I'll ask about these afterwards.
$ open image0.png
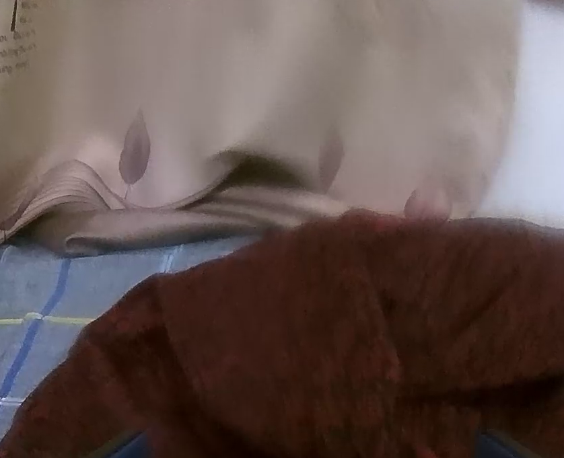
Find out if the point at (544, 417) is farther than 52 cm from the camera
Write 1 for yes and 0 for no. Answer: 0
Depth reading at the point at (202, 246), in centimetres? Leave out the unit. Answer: 55
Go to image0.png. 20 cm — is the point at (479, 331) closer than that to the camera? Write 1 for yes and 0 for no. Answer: 0
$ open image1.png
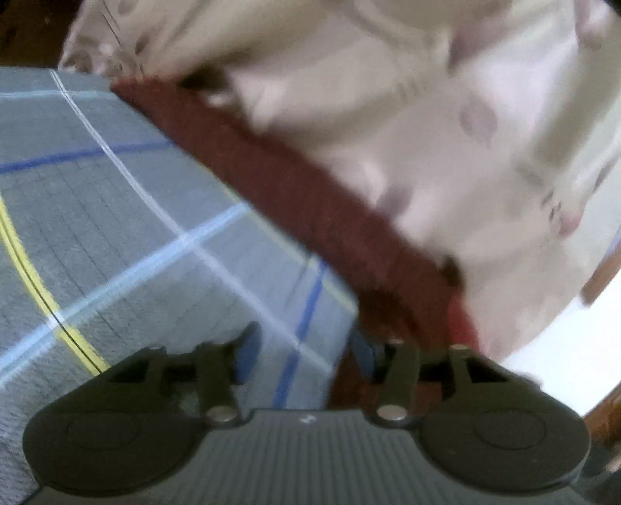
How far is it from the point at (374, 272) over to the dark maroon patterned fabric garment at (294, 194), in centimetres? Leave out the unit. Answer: 13
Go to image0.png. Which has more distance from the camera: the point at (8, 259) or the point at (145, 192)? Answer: point at (145, 192)
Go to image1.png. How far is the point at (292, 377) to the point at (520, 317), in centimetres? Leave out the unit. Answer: 60
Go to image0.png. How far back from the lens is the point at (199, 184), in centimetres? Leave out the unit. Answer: 57
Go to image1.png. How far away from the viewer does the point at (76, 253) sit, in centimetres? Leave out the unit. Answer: 11
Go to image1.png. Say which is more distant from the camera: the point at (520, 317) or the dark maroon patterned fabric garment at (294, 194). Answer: point at (520, 317)
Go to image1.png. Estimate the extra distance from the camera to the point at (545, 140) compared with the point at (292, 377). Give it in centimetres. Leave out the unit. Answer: 21
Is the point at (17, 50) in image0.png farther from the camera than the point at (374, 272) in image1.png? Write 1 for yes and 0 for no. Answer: 1
